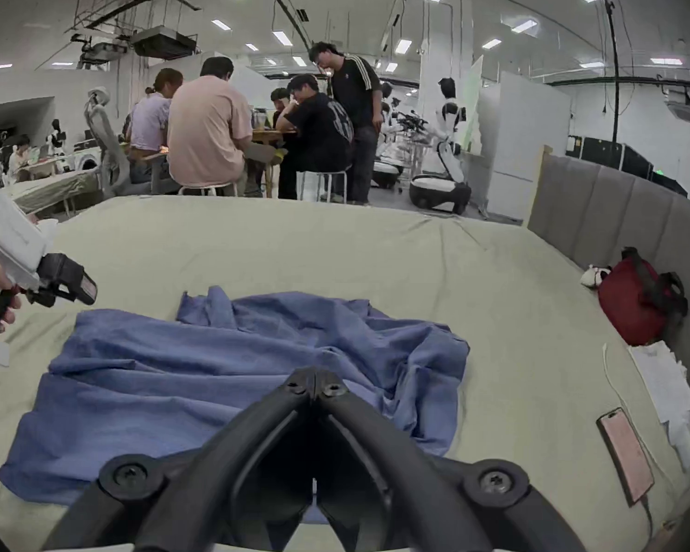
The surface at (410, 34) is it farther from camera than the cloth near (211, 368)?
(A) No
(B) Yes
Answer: B
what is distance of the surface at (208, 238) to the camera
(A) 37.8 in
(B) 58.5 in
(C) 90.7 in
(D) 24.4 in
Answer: D
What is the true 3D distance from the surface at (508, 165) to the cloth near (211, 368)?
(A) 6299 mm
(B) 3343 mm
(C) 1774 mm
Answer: B
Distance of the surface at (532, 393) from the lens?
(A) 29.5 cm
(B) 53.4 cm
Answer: A
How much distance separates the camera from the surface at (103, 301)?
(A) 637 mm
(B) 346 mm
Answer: B
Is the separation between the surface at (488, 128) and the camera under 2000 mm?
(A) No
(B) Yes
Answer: A
